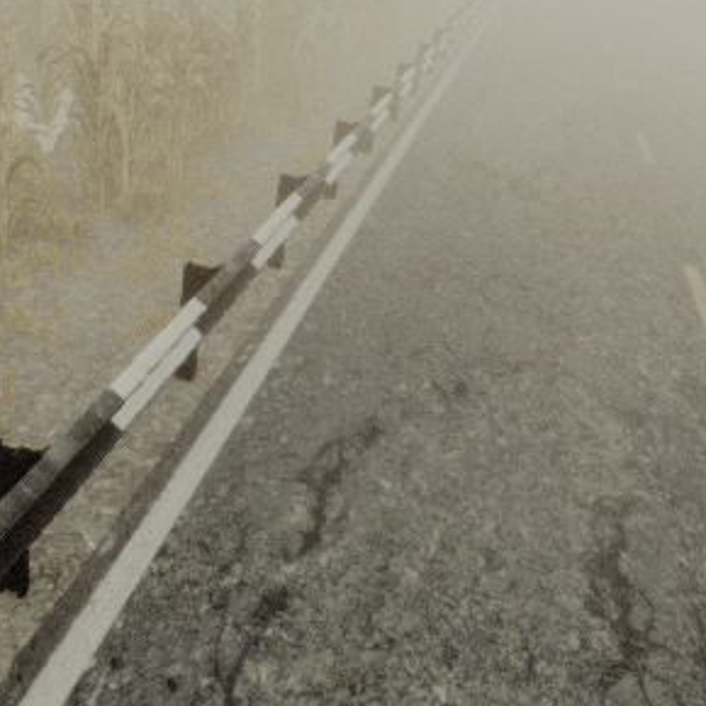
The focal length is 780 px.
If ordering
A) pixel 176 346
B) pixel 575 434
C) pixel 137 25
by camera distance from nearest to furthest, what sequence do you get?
pixel 176 346 < pixel 575 434 < pixel 137 25

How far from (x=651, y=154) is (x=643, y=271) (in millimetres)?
5162

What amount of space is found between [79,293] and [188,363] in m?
1.46

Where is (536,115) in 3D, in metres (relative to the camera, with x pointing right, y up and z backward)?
(3.22, 4.17, -13.37)

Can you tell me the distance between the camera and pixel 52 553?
4093 mm

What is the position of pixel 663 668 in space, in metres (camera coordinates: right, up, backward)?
(1.52, -1.53, -3.87)

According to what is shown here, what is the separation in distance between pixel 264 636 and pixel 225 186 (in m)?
5.75

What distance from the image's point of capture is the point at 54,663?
3467 mm

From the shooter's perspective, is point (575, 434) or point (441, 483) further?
point (575, 434)

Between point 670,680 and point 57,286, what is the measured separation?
5.13m

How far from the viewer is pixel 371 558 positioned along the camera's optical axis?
419cm

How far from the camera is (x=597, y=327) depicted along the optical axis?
22.5 ft

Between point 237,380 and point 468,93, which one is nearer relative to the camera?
point 237,380

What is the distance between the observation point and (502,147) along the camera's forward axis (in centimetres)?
1134

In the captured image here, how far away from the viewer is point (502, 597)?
13.4 ft

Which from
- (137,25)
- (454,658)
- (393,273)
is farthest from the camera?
(137,25)

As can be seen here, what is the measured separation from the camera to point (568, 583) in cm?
423

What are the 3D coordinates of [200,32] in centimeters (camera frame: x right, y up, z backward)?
(-179, 381, -908)

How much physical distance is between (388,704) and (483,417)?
2350mm

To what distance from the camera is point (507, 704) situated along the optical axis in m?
3.57

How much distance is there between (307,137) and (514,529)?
25.1 feet

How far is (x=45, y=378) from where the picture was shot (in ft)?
17.5

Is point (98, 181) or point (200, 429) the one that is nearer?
point (200, 429)
